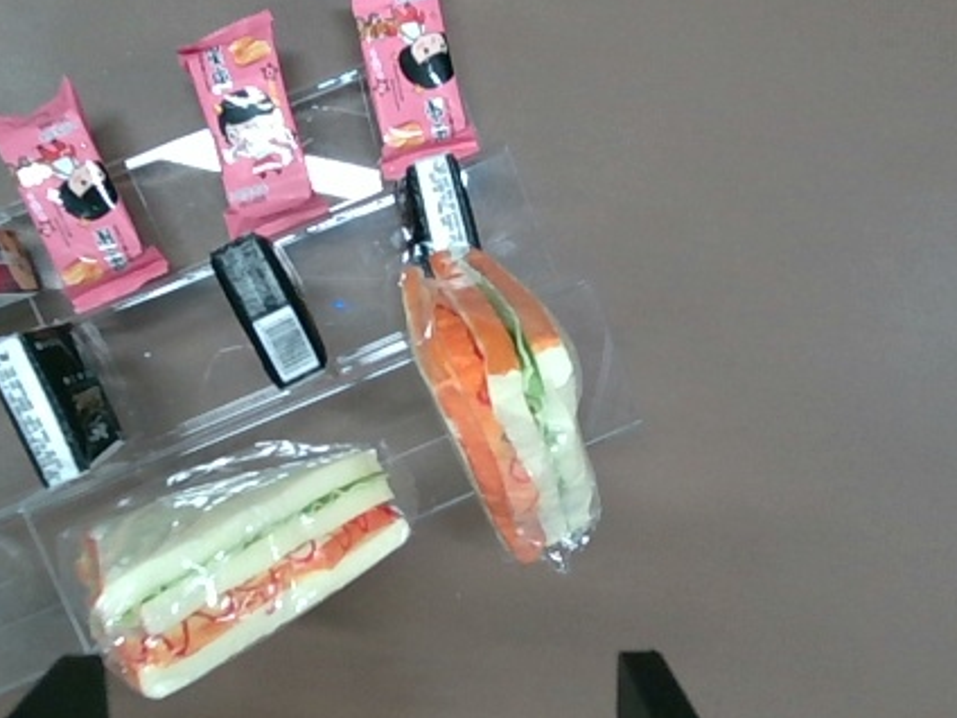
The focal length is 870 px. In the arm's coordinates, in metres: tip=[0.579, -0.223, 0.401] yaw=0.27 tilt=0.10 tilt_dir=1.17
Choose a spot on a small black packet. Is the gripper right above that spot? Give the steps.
Small black packet: pixel (439, 204)
Spot straight below the gripper: (372, 452)
Offset right in the picture ≈ 0.034 m
Offset up in the picture ≈ 0.116 m
Picture right, in the arm's axes = (cos(yaw), sin(yaw)) = (cos(0.27), sin(0.27)) = (0.964, 0.267)
Picture up, in the arm's axes = (-sin(yaw), cos(yaw)) = (-0.267, 0.964)
Move = offset right × picture right + offset up × picture up = 0.034 × (0.964, 0.267) + 0.116 × (-0.267, 0.964) = (0.002, 0.121) m
Target = tip + move = (0.579, -0.223) + (0.002, 0.121) = (0.581, -0.102) m
Distance to move = √(0.002² + 0.121²) = 0.121 m
Lined up (within 0.02 m)? 0.121 ≥ 0.02, so no
